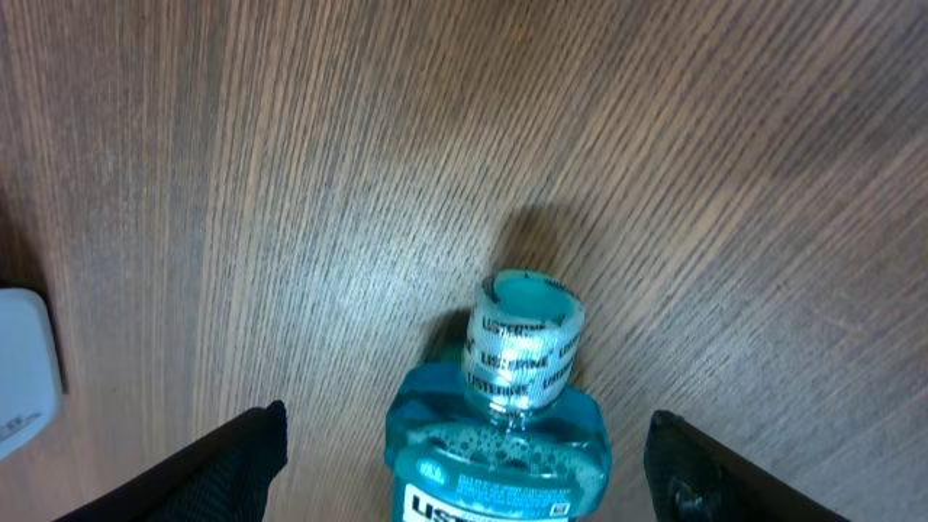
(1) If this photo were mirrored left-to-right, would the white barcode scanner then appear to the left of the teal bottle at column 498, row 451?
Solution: no
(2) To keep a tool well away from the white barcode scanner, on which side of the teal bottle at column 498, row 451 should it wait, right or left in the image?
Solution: right
